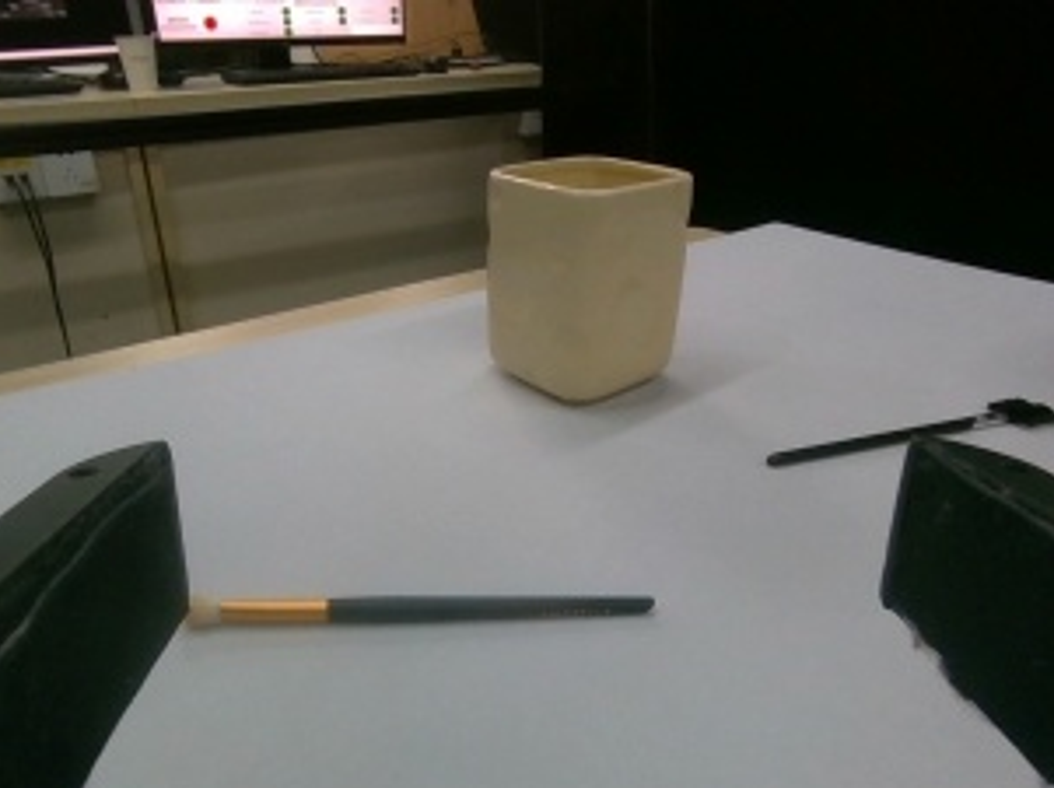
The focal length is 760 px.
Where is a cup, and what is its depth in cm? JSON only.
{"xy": [590, 278], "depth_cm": 35.8}
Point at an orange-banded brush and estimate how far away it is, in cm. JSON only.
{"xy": [418, 614], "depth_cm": 25.6}
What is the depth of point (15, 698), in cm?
6.1
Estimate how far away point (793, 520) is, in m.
0.305
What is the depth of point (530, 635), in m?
0.250
